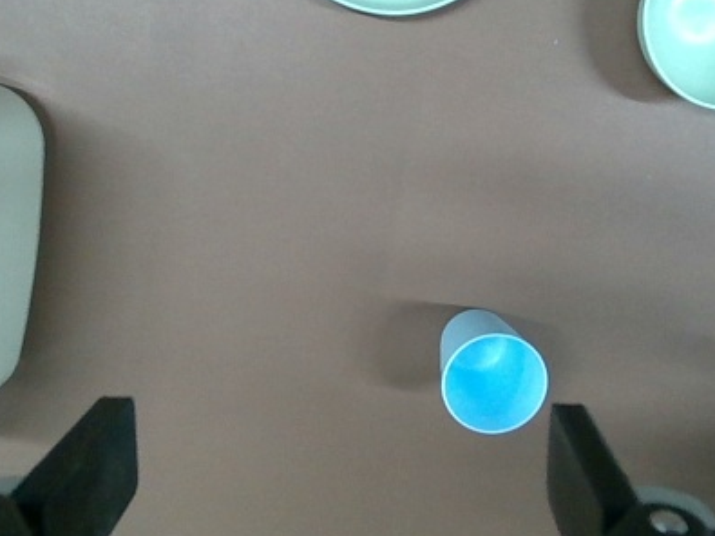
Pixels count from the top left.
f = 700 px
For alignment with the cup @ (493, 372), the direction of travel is right.
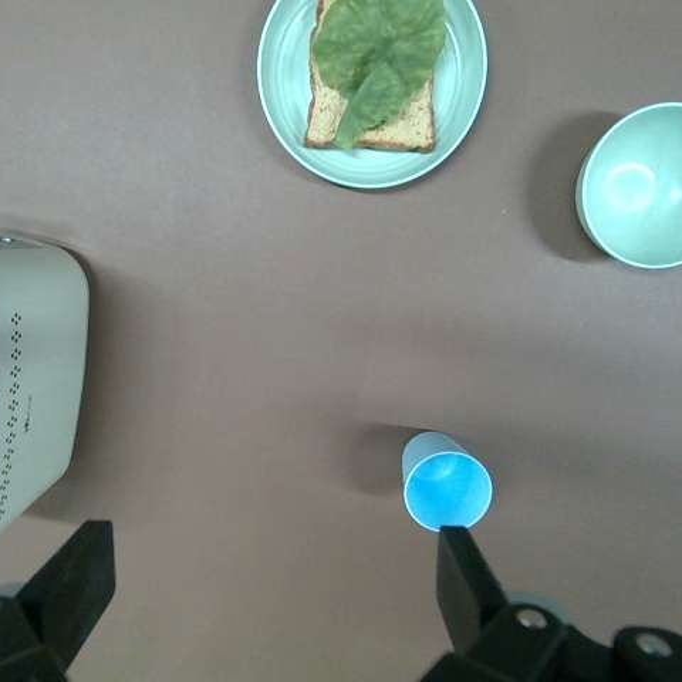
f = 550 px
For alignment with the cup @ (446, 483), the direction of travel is right.
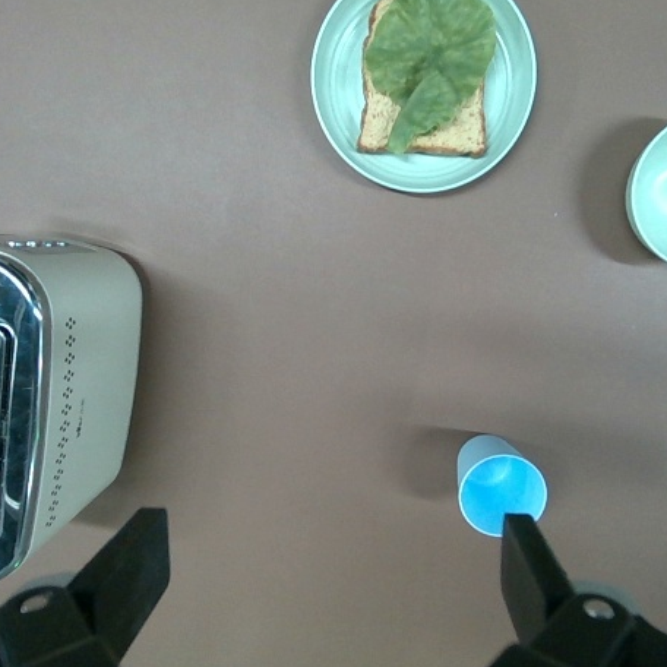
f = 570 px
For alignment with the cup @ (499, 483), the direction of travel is right.
